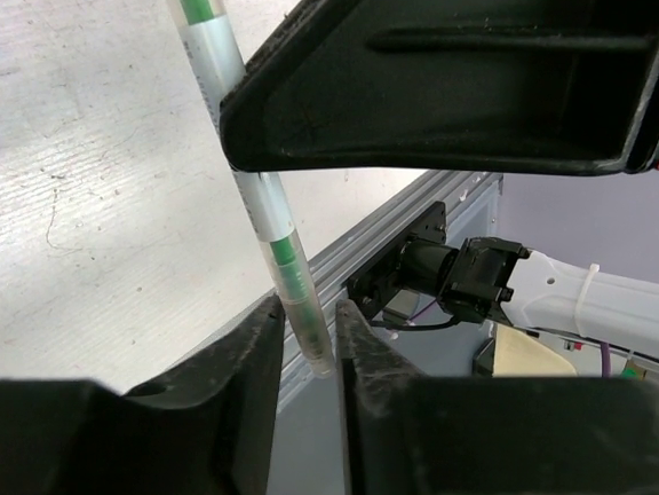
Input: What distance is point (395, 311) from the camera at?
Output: 56.7cm
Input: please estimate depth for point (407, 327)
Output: 58.6cm
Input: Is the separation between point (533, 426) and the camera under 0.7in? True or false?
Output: false
